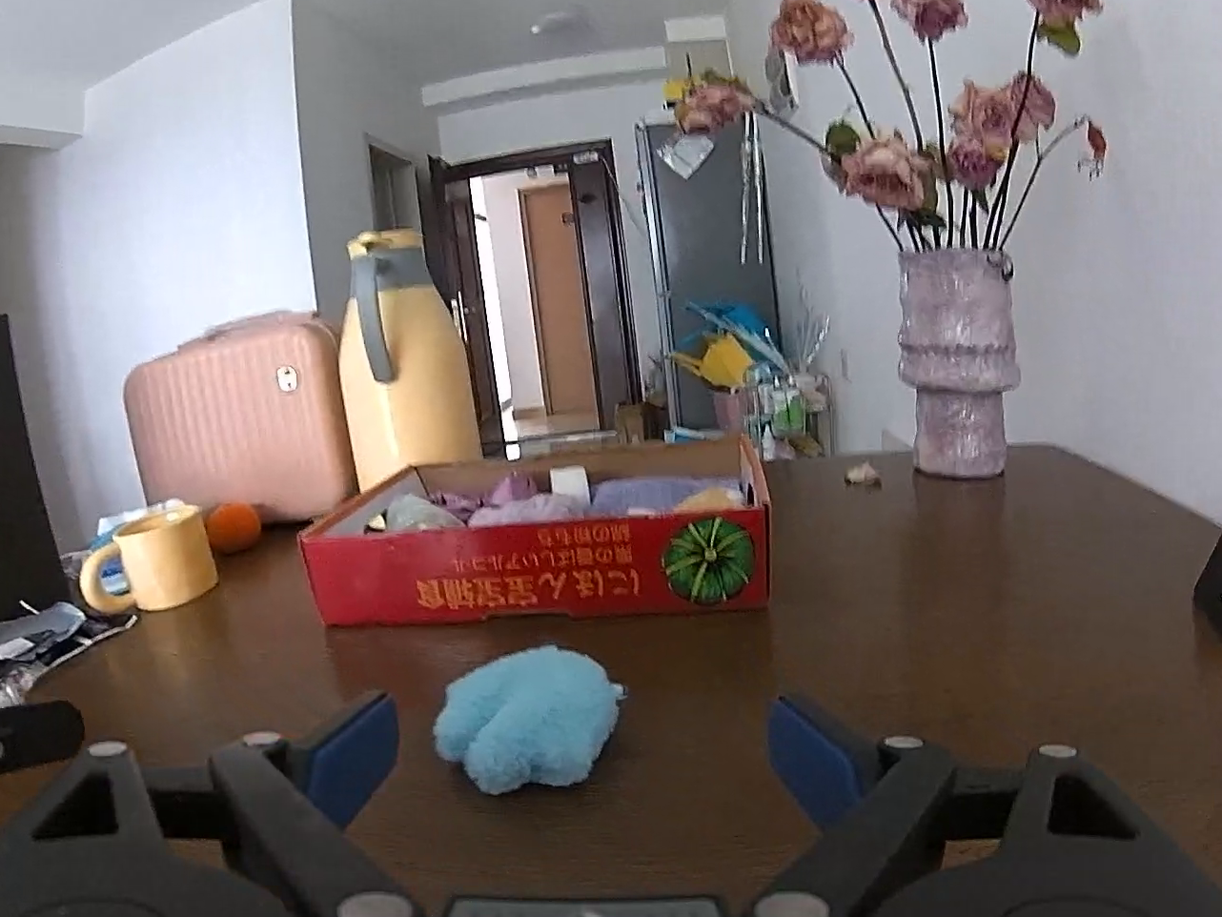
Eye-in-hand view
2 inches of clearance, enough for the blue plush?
nope
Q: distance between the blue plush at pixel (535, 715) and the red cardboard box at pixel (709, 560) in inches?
6.8
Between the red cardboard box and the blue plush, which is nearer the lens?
blue plush
